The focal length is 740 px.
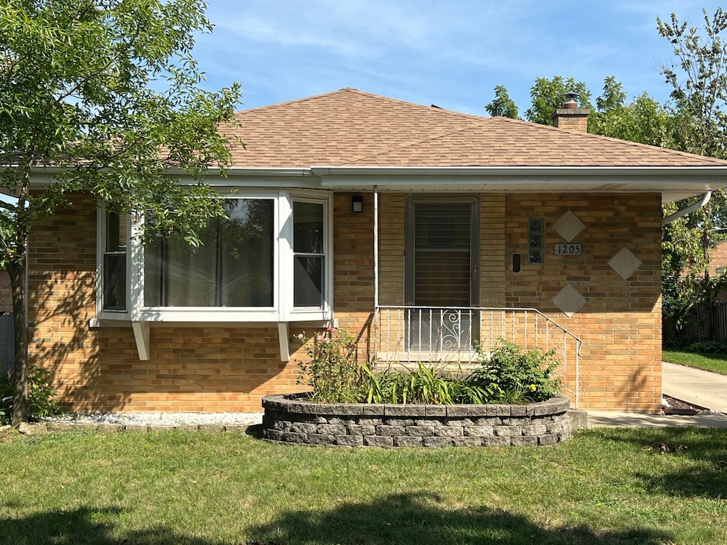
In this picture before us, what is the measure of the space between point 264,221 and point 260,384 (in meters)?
2.13

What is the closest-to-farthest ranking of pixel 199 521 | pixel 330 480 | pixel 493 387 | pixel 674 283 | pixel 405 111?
pixel 199 521
pixel 330 480
pixel 493 387
pixel 405 111
pixel 674 283

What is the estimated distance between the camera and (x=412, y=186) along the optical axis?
29.4ft

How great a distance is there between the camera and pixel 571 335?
354 inches

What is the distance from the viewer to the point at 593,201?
966cm

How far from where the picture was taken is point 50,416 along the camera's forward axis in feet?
30.5

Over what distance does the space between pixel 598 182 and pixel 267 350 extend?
4608 millimetres

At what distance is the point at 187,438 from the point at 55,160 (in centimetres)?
341

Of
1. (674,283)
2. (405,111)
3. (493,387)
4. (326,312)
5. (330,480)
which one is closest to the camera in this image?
(330,480)

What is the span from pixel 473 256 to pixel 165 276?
13.2 ft

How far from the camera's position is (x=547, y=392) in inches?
309

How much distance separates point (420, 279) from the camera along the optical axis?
396 inches

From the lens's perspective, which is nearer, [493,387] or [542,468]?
[542,468]

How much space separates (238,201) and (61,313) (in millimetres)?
2774

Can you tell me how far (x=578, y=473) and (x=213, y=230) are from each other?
5.19 meters

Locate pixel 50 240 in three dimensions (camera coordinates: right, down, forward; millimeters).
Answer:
(-4042, -417, 9516)

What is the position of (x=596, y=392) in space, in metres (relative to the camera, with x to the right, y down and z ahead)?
(3.01, 1.56, 9.55)

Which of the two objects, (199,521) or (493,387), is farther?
(493,387)

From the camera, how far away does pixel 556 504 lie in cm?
545

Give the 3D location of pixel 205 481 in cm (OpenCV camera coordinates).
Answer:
(-131, 173, 610)

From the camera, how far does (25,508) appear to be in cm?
541

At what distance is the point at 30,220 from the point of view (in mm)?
8164

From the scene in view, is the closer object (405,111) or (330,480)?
(330,480)
